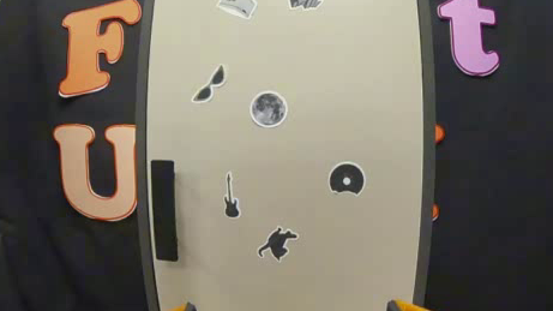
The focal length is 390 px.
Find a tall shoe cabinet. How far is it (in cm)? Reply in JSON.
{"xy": [289, 59], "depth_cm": 44.3}
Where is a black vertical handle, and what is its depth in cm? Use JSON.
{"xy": [163, 209], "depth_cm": 45.5}
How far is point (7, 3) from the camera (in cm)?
95.3
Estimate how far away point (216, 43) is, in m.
0.46
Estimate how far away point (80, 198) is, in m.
0.97
